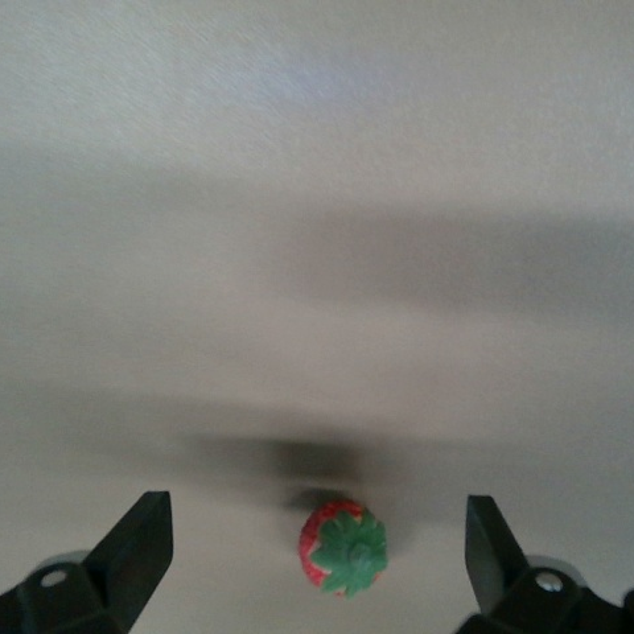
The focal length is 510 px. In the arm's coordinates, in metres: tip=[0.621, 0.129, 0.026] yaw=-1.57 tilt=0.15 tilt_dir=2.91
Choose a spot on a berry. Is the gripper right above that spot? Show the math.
Berry: pixel (342, 546)
Going straight down, the gripper lands at: (330, 454)
Gap right in the image ~ 0.006 m
Gap up in the image ~ -0.020 m
Image right, in the arm's axes = (cos(yaw), sin(yaw)) = (cos(-1.57), sin(-1.57)) = (0.001, -1.000)
Image up, in the arm's axes = (-sin(yaw), cos(yaw)) = (1.000, 0.001)
Move = gap right * image right + gap up * image up = 0.006 * (0.001, -1.000) + (-0.020) * (1.000, 0.001) = (-0.020, -0.006) m
Goal = tip + move = (0.621, 0.129) + (-0.020, -0.006) = (0.601, 0.123) m
Distance to move = sqrt((-0.020)**2 + (-0.006)**2) = 0.021 m
Lined up (within 0.02 m)? 0.021 >= 0.02, so no
